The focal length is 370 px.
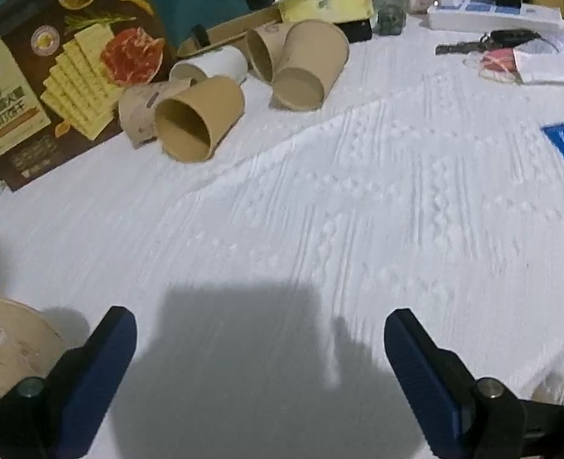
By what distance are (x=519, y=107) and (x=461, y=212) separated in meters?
0.139

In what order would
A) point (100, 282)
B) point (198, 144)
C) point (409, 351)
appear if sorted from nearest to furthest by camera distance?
1. point (409, 351)
2. point (100, 282)
3. point (198, 144)

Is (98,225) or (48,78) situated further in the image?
(48,78)

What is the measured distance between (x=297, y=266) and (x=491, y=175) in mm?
146

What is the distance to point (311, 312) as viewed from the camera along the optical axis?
199 millimetres

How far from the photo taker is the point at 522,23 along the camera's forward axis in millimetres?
328

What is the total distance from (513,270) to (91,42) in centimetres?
49.4

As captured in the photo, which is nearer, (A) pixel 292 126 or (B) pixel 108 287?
(B) pixel 108 287

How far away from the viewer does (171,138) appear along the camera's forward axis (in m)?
0.355

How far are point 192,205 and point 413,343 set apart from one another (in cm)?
23.6

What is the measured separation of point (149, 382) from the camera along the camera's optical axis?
19.3 centimetres

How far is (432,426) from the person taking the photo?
77mm

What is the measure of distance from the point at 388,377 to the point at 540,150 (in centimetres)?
19.7

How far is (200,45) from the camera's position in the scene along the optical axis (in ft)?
1.651

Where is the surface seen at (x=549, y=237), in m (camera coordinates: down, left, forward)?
(0.007, -0.158, 0.177)

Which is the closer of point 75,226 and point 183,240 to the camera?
point 183,240

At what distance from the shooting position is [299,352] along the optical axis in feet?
0.606

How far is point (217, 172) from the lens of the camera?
324 millimetres

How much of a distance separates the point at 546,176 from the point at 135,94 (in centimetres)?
40.0

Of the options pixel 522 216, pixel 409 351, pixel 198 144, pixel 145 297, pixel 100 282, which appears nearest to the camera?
pixel 409 351

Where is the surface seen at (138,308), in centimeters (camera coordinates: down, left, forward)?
(5.5, 9.7, 23.6)

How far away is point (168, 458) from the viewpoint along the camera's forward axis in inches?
6.19

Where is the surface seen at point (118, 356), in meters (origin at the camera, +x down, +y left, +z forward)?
(0.038, 0.047, 0.096)
